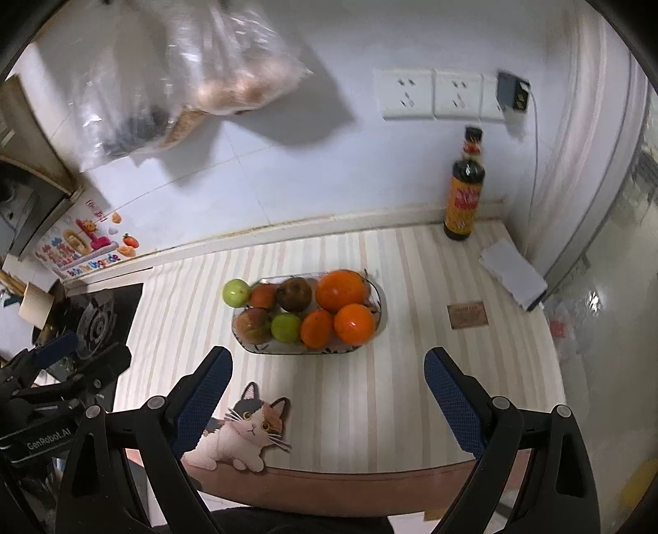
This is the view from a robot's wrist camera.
Operator: Identify whichever of the surface at <141, 265> and the surface at <195, 169> lies farther from the camera.
Robot: the surface at <141, 265>
Operator: Any idea how far the surface at <220, 95> is from the surface at <119, 222>? [cm]
Robot: 53.6 cm
Operator: Estimate the distance between the camera and the surface at <119, 222>. [cm]
Robot: 51.3 cm
Operator: depth from camera for the surface at <220, 95>
[cm]
Robot: 21.8 cm
